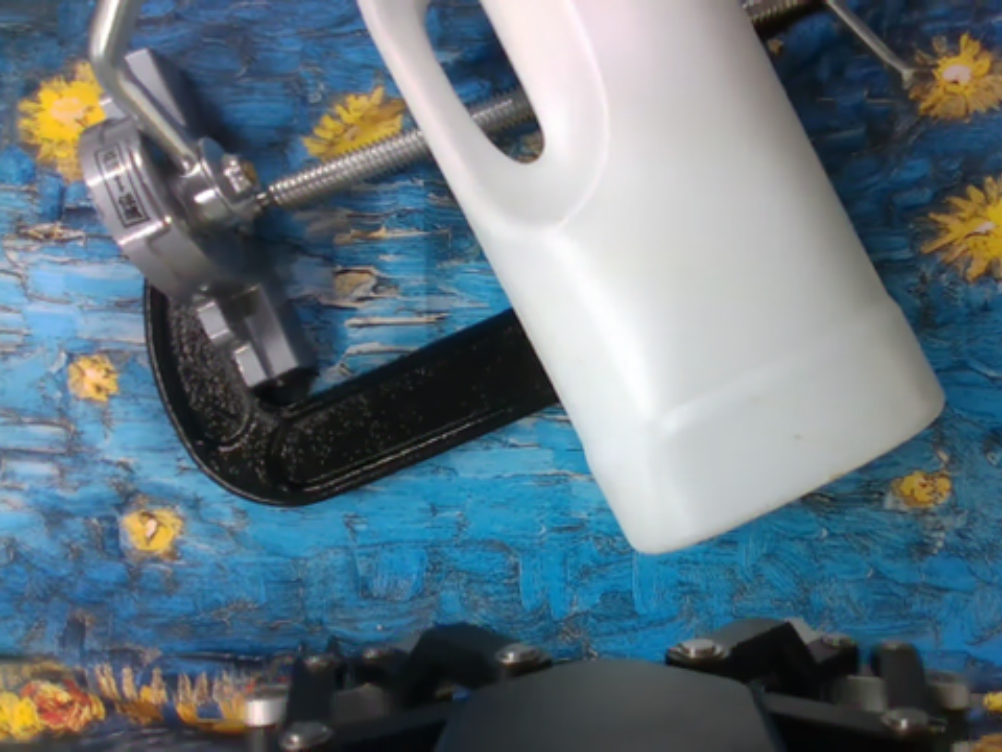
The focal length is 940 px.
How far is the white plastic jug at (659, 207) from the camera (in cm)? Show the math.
Physical size ≈ 11.9 cm
Edges: (503, 287), (805, 133)
Size in pixels = sqrt((805 - 503)^2 + (287 - 133)^2) = 339 px
Depth = focal length * physical size / size in pixels = 940 * 11.9 / 339 = 33.0 cm
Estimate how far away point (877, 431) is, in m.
0.310
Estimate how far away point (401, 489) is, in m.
0.419
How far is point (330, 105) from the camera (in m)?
0.420
